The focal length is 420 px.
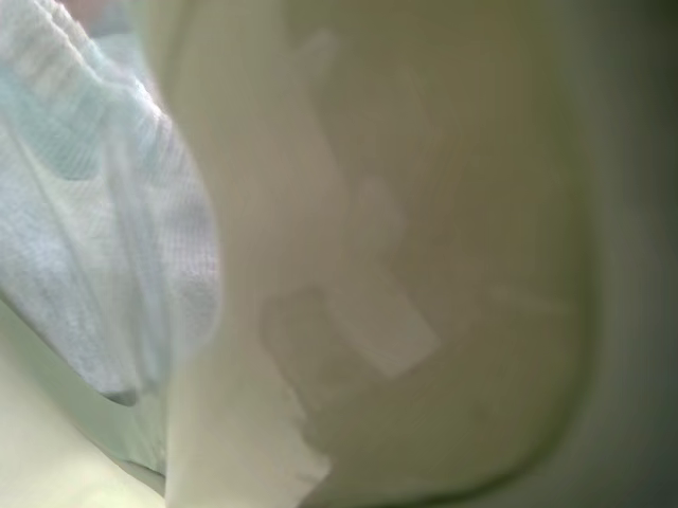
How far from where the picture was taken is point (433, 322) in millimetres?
135

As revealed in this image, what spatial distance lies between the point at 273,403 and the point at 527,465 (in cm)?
8.6

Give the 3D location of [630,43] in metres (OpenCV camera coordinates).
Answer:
(0.084, -0.058, 0.115)

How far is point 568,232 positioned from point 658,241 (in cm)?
2.4

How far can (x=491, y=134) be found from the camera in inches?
5.23

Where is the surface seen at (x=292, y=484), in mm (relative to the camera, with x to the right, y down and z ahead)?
(-12, 72, 128)

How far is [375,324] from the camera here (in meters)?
0.14

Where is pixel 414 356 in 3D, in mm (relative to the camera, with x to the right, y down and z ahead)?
(26, 33, 133)

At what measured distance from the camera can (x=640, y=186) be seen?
12.2 cm

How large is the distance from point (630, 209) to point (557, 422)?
0.236 ft

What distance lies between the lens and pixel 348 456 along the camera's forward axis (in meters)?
0.13

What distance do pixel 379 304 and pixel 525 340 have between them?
49mm

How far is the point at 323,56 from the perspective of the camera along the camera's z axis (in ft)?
0.44

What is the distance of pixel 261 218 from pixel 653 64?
12.2cm

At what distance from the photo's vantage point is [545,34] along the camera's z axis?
12.2 centimetres

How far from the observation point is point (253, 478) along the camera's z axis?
13.0 centimetres

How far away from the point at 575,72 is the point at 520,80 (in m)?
0.01

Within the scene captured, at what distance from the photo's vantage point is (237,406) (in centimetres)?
13.6
